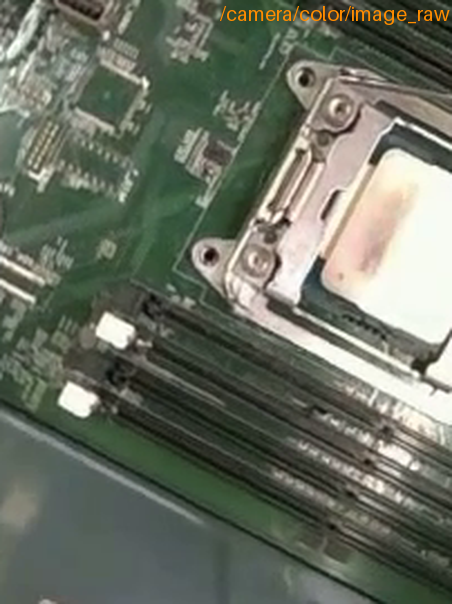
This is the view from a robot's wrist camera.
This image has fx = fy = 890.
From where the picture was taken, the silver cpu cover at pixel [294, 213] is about 24 centimetres away.
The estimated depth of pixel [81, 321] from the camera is 25 centimetres.
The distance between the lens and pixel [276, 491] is 25 centimetres.
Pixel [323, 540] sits 25 centimetres from the camera.
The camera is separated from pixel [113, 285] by 25 centimetres.
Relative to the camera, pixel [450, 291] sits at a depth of 24 centimetres.
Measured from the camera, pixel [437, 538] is 25 centimetres away.
